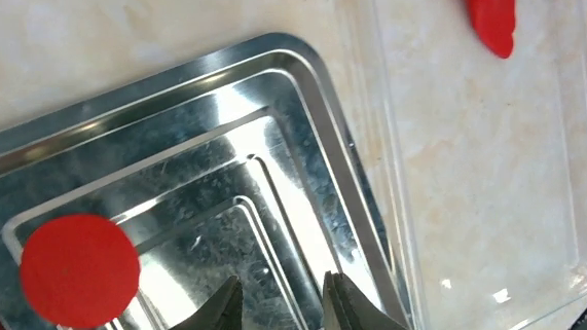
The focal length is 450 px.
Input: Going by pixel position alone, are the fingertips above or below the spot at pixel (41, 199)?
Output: below
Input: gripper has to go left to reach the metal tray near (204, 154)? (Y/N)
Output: Y
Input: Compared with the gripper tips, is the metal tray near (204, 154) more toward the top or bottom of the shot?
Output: top
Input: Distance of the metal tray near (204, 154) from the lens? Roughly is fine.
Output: 28 centimeters
